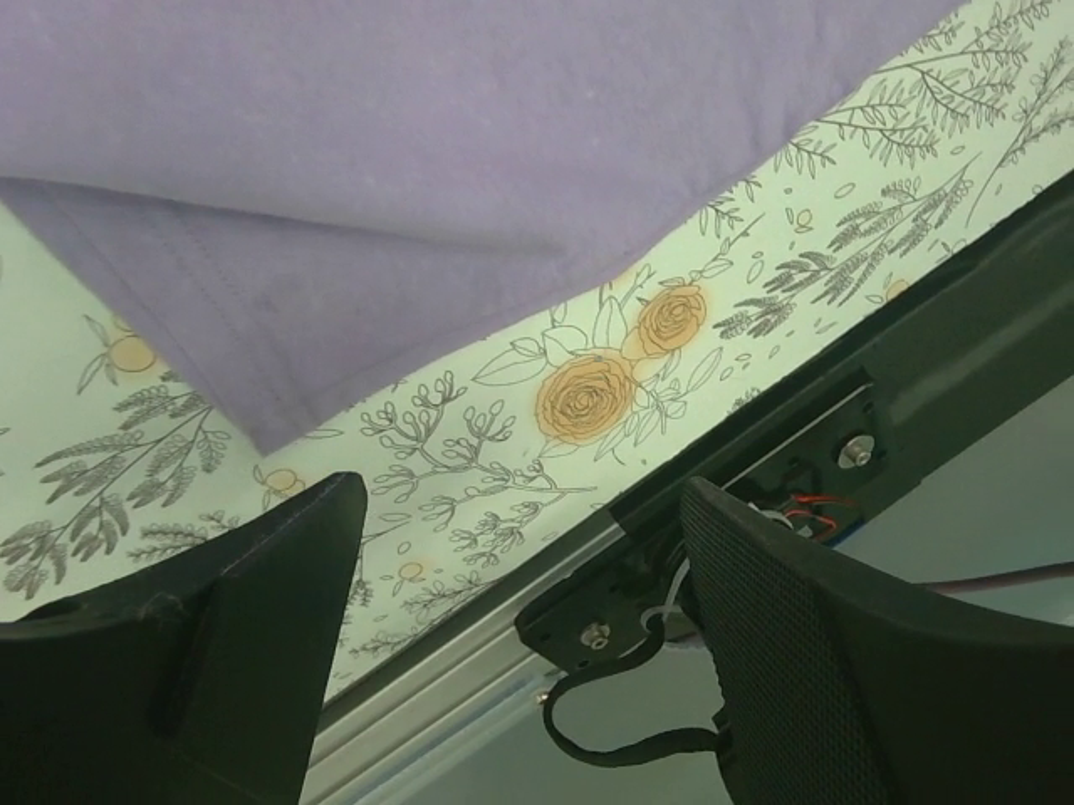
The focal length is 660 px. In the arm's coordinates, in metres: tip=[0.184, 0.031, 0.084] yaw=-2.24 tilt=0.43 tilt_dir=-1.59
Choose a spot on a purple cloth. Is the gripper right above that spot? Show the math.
Purple cloth: pixel (314, 193)
Where the gripper would land: (441, 339)
Offset right in the image ≈ -0.030 m
Offset up in the image ≈ 0.049 m
Image right, in the arm's axes = (cos(yaw), sin(yaw)) = (cos(-2.24), sin(-2.24)) = (-0.620, -0.784)
Image up, in the arm's axes = (-sin(yaw), cos(yaw)) = (0.784, -0.620)
Move = offset right * image right + offset up * image up = -0.030 * (-0.620, -0.784) + 0.049 * (0.784, -0.620) = (0.057, -0.007) m
New position = tip + move = (0.184, 0.031) + (0.057, -0.007) = (0.241, 0.024) m
Length of the move = sqrt(0.057^2 + (-0.007)^2) = 0.057 m
Lined up (within 0.02 m)? 0.057 >= 0.02, so no
